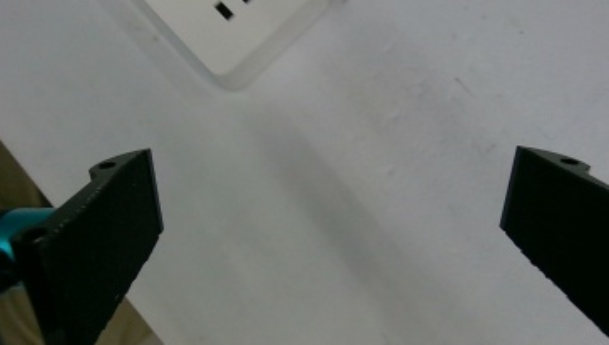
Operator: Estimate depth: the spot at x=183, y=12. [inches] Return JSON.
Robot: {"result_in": 7.8}
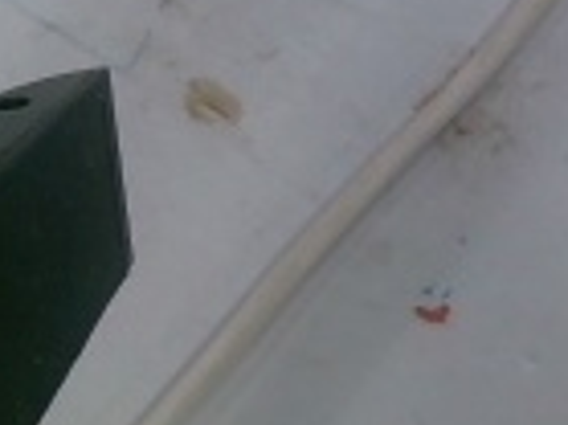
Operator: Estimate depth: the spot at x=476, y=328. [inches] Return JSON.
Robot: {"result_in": 8.9}
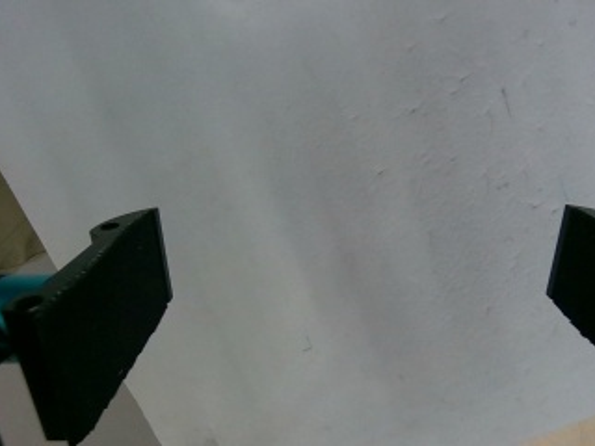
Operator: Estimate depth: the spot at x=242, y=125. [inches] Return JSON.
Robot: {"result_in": 7.6}
